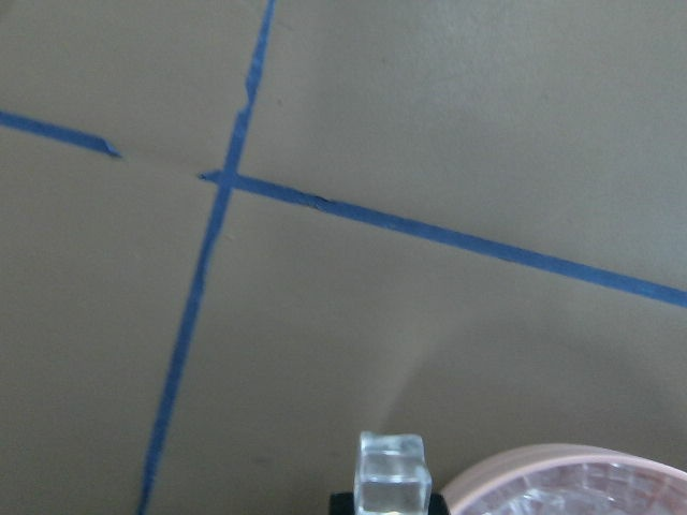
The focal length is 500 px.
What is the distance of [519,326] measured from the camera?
319 millimetres

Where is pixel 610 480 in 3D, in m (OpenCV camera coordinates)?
(0.142, 0.120, 0.265)

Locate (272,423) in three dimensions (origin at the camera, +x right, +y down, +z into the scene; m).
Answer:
(-0.047, 0.109, 0.324)

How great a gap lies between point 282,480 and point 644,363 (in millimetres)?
243

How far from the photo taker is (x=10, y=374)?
333 mm

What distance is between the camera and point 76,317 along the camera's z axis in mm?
332

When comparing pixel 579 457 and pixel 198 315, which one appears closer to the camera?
pixel 579 457

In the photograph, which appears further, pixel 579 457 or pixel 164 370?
pixel 164 370

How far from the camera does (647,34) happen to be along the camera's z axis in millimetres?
321

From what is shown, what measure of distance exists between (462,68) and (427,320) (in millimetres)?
167

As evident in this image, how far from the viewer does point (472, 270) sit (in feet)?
1.053

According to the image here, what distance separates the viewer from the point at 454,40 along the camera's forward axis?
0.326 metres

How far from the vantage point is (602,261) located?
31.8cm

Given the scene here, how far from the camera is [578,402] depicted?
1.034ft

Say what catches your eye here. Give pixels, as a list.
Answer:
- small clear ice cube (392,472)

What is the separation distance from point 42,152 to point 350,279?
226mm

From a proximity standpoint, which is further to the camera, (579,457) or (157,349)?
(157,349)

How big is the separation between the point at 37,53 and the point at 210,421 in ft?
0.907
